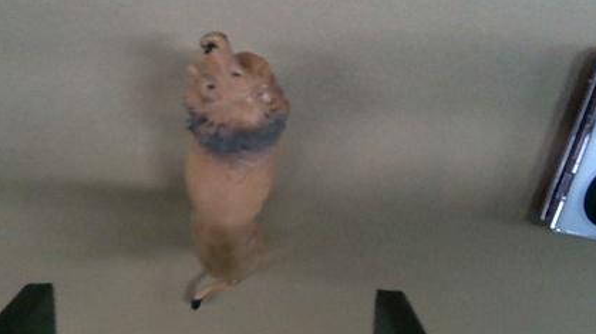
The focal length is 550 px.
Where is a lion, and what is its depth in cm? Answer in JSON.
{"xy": [228, 172], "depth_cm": 18.3}
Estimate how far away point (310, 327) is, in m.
0.258
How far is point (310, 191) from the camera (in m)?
0.241
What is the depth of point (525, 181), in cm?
24.9
